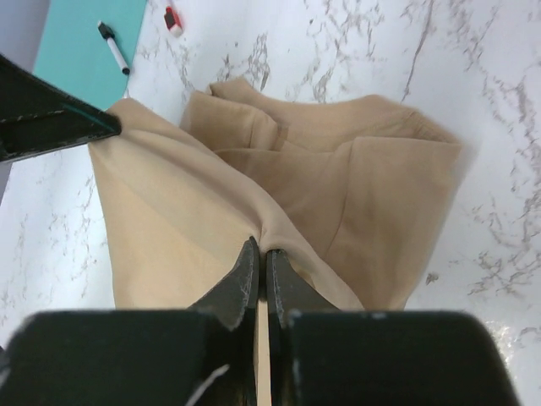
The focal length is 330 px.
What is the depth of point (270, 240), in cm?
14.0
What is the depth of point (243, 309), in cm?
7.7
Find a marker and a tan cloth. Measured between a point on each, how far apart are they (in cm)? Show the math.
Marker: at (106, 31), depth ≈ 44.8 cm
Tan cloth: at (344, 185), depth ≈ 25.9 cm
Offset in the image plane ≈ 35.9 cm
Depth offset = 44.8 - 25.9 = 18.9 cm
Distance = √(offset in the image plane² + depth offset²) = √(35.9² + 18.9²) = 40.6 cm
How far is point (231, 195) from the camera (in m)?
0.189
